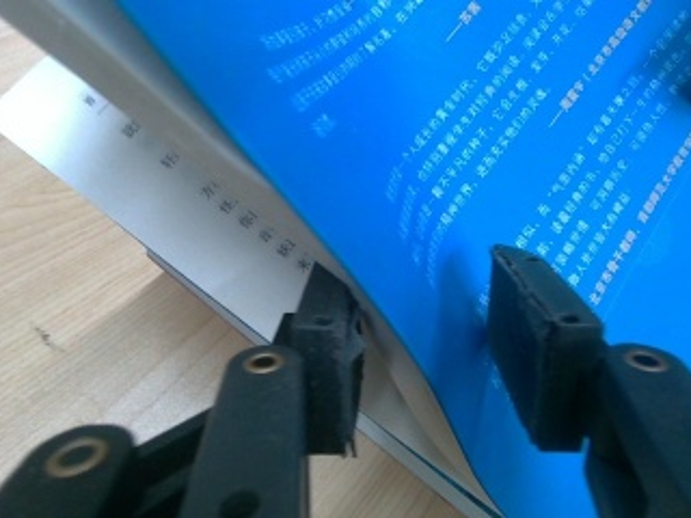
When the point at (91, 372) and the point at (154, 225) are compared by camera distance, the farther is the point at (91, 372).
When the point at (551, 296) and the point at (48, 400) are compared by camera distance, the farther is the point at (48, 400).
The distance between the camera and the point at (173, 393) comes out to 0.198 m.
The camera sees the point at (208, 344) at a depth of 0.210 m.
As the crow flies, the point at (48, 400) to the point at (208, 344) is 0.062 m.
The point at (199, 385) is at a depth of 0.202 m.
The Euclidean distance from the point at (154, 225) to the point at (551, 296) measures 0.101 m.
